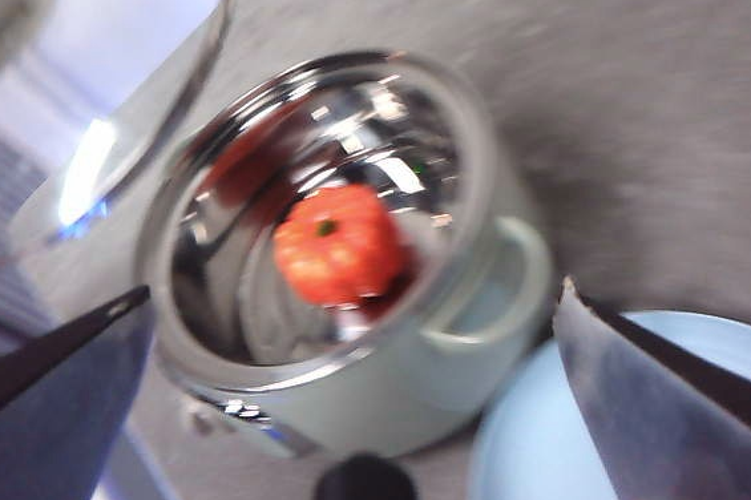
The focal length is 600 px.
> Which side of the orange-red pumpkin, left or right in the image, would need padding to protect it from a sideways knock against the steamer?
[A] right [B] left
[A]
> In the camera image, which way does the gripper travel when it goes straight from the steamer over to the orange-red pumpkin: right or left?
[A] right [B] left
[B]
